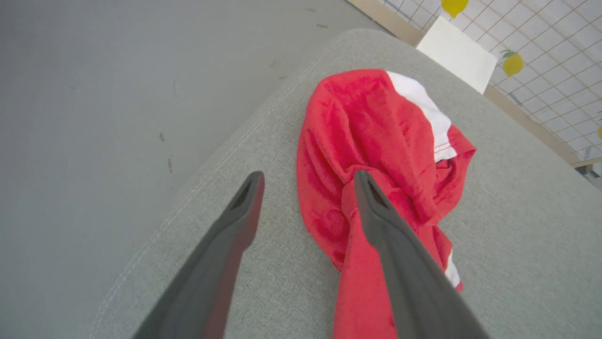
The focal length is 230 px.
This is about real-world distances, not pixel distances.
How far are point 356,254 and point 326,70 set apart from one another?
216mm

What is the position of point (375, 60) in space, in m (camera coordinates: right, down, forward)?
(0.095, -0.127, 0.290)

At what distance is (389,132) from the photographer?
0.19m

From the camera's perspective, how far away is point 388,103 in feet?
0.67

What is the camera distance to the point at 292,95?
265 millimetres

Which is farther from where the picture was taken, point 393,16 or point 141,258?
point 393,16

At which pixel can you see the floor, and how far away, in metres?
[93,93], 0.593 metres

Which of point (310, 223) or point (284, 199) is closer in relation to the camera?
point (310, 223)

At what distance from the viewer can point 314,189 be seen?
0.649 feet

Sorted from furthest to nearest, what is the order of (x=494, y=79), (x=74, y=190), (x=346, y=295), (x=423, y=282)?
(x=494, y=79)
(x=74, y=190)
(x=346, y=295)
(x=423, y=282)

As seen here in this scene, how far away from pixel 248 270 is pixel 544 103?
928 millimetres

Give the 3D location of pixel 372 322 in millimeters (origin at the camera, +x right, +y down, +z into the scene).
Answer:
(48, 108, 150)

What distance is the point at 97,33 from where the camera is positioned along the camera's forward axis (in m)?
0.67

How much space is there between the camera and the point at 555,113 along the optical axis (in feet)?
2.10

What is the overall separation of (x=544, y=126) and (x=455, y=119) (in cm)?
73.1

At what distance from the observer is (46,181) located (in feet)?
1.70

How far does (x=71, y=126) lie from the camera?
0.56 metres

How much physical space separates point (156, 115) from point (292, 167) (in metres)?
0.49
